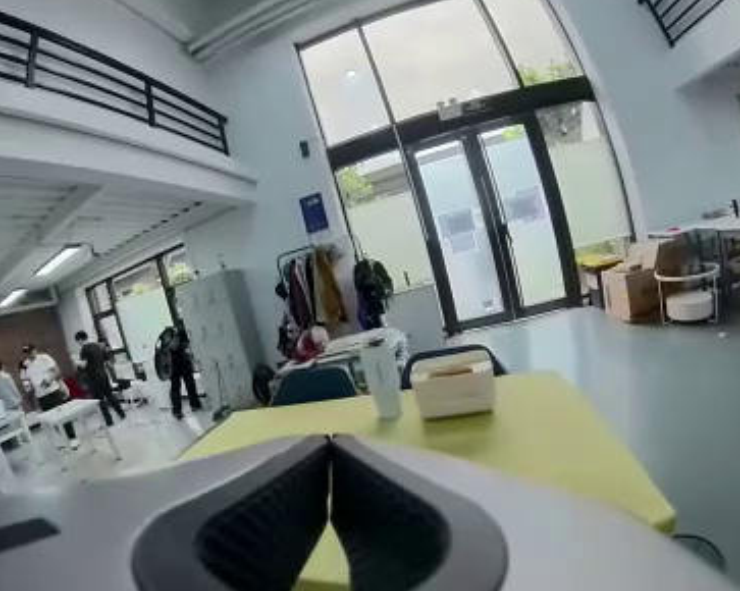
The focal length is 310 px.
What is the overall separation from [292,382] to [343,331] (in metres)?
2.37

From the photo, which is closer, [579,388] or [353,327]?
[579,388]

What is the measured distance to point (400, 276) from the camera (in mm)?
3831

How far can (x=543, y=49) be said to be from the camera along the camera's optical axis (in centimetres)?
307.7

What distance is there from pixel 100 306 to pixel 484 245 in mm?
6929

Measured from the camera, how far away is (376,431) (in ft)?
2.68

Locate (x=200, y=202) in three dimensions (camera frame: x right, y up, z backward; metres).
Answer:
(-2.329, 1.295, -3.774)

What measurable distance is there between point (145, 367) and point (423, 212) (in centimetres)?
514.9

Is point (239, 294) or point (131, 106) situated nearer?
point (131, 106)

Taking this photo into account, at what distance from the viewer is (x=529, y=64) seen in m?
3.15

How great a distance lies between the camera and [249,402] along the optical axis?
12.181 feet

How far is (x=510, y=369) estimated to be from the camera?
8.227 feet

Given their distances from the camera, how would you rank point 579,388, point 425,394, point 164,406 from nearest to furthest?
1. point 425,394
2. point 579,388
3. point 164,406

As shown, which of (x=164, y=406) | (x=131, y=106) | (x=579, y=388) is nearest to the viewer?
(x=579, y=388)

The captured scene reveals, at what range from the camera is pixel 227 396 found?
12.307ft

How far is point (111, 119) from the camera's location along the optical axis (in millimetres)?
1712

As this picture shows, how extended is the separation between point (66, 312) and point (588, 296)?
8.99 meters

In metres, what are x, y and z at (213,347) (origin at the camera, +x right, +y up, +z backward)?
(-2.061, -0.700, -3.715)

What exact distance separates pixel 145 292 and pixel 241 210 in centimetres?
263.3

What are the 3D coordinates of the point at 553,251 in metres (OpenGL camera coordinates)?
(2.226, 0.518, -3.470)

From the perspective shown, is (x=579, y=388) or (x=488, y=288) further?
(x=488, y=288)

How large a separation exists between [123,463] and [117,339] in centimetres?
335.9

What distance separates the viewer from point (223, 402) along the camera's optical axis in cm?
376.9
